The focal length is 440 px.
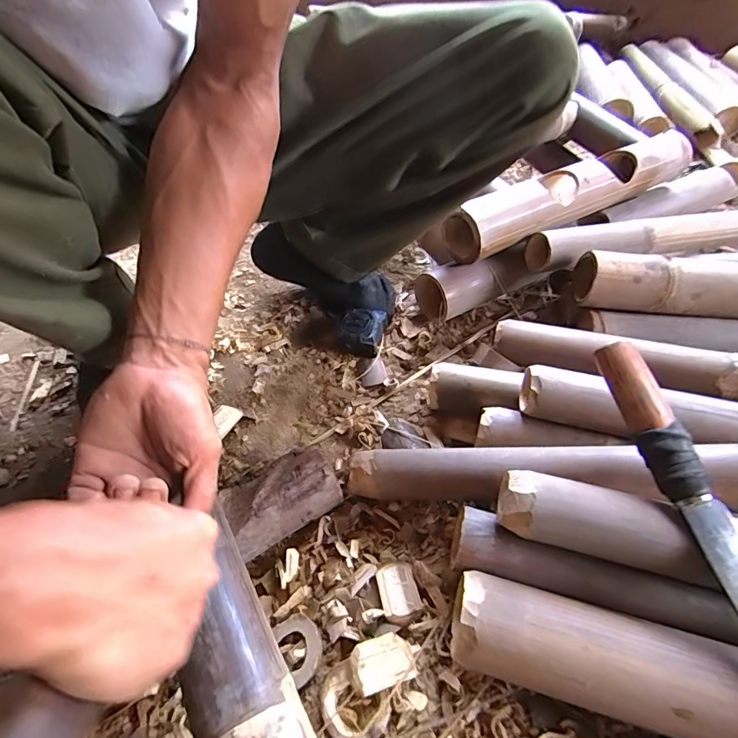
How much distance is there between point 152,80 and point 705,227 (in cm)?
76.1

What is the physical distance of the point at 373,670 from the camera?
1.153ft

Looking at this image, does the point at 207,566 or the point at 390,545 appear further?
the point at 390,545

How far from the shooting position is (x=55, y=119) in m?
0.205

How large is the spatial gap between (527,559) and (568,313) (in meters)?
0.351

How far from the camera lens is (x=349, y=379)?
576 mm

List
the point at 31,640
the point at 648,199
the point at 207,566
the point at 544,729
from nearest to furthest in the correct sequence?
the point at 31,640 → the point at 207,566 → the point at 544,729 → the point at 648,199

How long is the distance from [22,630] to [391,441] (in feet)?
1.221

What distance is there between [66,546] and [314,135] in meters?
0.380

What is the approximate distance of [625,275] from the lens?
0.527 metres

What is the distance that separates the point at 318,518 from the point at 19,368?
49.3 centimetres

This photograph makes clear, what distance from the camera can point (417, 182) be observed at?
1.413 ft

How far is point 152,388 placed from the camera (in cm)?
29.3

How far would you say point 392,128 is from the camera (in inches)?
15.78

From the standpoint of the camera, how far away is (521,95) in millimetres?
354

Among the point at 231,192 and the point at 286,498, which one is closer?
the point at 231,192

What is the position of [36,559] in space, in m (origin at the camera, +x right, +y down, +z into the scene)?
(-0.129, 0.073, 0.171)

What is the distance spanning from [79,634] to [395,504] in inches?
12.45

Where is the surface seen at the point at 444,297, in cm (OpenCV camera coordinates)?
(9.8, -9.3, 57.4)

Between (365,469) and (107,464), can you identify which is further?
(365,469)

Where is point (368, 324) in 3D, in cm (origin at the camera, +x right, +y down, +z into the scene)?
(-0.1, -6.1, 59.9)

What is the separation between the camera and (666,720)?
0.302m

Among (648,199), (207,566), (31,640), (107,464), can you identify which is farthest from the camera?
(648,199)
